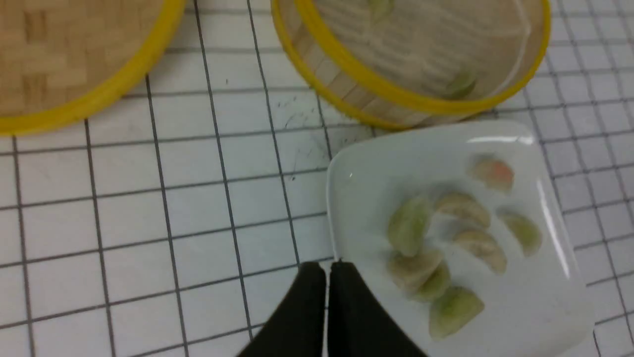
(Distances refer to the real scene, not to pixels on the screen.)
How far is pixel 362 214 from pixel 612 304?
0.292 m

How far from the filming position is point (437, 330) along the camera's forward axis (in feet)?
1.219

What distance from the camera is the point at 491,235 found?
0.414m

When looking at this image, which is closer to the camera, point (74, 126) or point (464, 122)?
point (74, 126)

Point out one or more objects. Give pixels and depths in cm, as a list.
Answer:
- basket (391, 91): 34.5 cm

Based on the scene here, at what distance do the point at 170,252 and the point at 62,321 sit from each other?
82 millimetres

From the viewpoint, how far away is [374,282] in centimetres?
37.1

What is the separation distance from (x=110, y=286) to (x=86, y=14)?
19.6cm

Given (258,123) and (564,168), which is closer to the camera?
(258,123)

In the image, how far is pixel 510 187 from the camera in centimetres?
43.3

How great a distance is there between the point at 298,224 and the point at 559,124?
31.2 cm

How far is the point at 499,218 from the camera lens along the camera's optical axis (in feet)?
1.379

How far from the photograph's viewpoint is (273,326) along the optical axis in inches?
3.28

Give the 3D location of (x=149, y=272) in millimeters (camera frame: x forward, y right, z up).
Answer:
(329, -124, -65)

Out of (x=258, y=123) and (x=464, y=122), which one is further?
(x=464, y=122)

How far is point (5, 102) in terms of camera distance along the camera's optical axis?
1.007 ft

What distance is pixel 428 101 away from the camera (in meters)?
0.351

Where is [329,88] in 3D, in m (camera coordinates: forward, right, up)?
(0.384, 0.009, 0.082)
